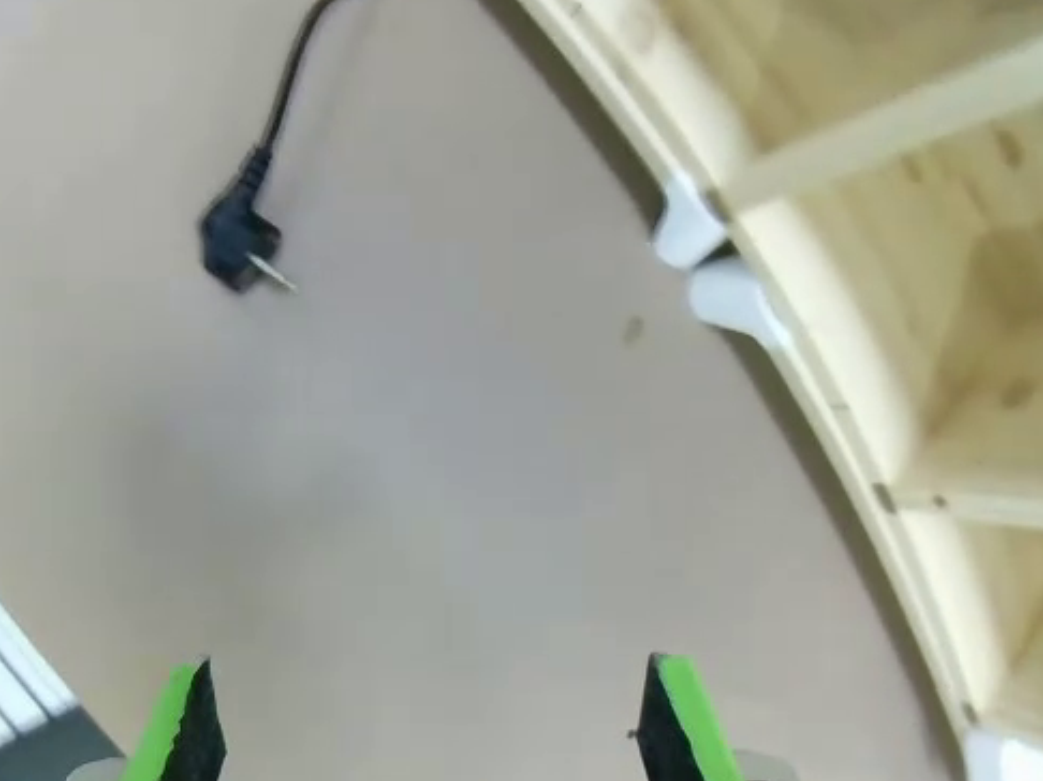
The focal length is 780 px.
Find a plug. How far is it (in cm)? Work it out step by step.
Position in the image: (241, 243)
Edge pixels: (199, 231), (267, 220)
Size in the image = √((267 - 199)² + (231 - 220)²) = 69 px
Actual size ≈ 3.3 cm
Distance = focal length × actual size / size in the image = 780 × 3.3 / 69 = 37.3 cm
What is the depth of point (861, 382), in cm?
37.2
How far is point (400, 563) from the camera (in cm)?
39.2
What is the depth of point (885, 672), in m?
0.47
